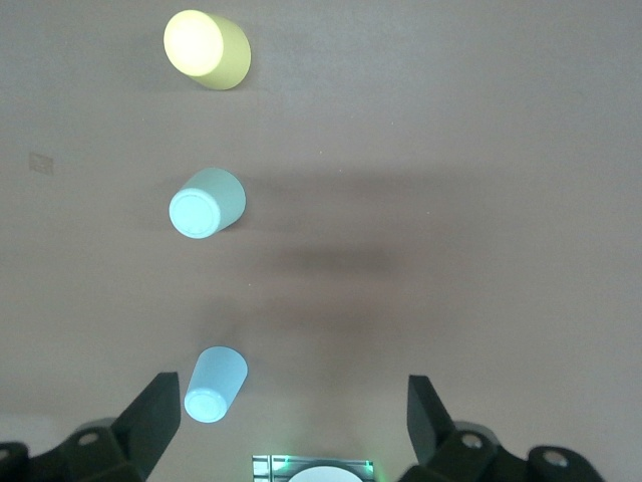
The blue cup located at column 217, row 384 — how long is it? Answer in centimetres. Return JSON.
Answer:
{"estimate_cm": 10.2}
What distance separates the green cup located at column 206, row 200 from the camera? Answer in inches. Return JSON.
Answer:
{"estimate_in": 16.0}
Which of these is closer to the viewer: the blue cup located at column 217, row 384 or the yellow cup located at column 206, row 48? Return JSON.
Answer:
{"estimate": "yellow cup"}
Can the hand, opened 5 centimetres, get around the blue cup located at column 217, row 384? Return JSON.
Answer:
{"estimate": false}
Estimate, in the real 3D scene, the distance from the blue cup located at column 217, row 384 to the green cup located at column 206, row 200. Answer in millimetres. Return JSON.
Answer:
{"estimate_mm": 250}
